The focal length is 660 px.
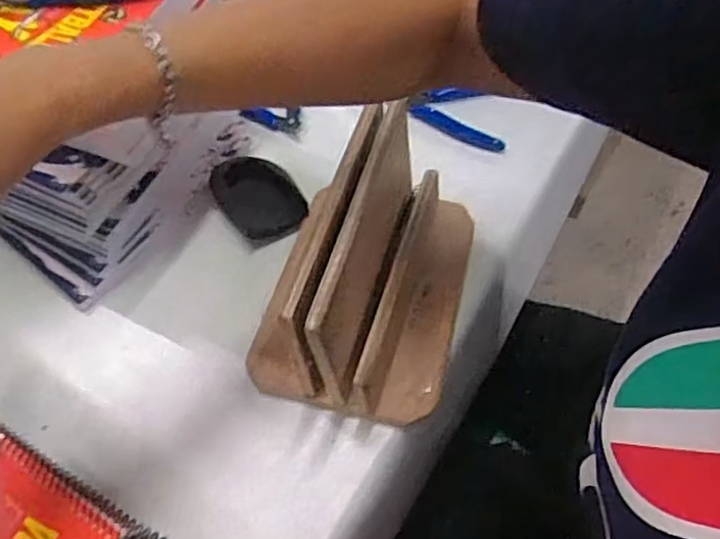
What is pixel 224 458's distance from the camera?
0.45 metres

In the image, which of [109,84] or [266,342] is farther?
[266,342]

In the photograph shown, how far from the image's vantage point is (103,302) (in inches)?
20.94

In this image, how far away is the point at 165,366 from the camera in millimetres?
497

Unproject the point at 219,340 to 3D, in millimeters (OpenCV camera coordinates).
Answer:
(-109, 55, 507)

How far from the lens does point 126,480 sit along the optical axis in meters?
0.45

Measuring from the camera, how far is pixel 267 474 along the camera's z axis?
0.45 metres

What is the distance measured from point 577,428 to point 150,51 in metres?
0.56

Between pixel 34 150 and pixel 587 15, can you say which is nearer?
pixel 34 150

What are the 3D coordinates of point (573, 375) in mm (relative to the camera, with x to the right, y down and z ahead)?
(221, 110, 684)

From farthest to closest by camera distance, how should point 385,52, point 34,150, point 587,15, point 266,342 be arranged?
1. point 266,342
2. point 385,52
3. point 587,15
4. point 34,150

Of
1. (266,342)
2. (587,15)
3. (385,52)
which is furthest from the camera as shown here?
(266,342)

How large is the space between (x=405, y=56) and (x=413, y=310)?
19.7cm

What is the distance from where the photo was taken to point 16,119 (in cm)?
26.1

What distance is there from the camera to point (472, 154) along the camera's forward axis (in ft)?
1.94

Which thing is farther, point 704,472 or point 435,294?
point 435,294

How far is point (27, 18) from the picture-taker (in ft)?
1.47

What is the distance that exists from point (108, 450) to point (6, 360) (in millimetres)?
139

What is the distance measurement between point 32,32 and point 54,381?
0.26m

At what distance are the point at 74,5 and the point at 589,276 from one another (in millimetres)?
1120

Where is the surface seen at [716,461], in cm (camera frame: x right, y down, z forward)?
(15.4, 8.3, 28.5)

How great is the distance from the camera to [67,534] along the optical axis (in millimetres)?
398

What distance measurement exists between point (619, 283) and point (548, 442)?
745mm
